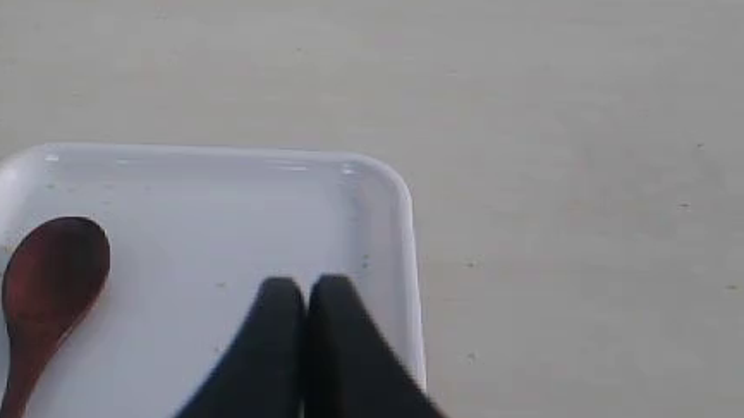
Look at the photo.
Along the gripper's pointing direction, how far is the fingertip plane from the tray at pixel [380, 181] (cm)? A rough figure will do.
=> about 26 centimetres
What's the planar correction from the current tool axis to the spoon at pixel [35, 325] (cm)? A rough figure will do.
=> left by 10 centimetres, down by 12 centimetres
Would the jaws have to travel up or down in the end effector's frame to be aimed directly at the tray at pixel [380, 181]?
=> down
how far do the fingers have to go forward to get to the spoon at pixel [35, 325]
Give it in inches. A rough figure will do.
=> about 7 inches
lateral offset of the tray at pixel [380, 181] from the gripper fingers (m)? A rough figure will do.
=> right by 0.03 metres
